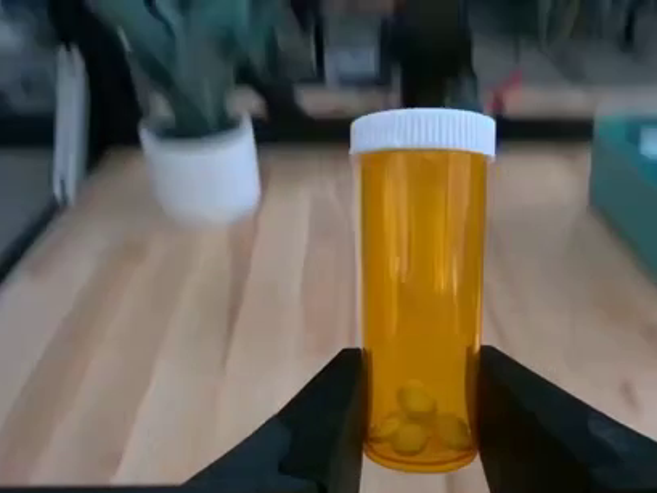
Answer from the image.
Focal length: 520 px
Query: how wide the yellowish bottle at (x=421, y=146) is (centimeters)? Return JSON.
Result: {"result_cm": 2.2}
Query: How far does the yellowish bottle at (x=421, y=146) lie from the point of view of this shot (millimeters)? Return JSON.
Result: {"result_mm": 89}
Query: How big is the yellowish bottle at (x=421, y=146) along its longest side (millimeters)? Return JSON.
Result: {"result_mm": 63}
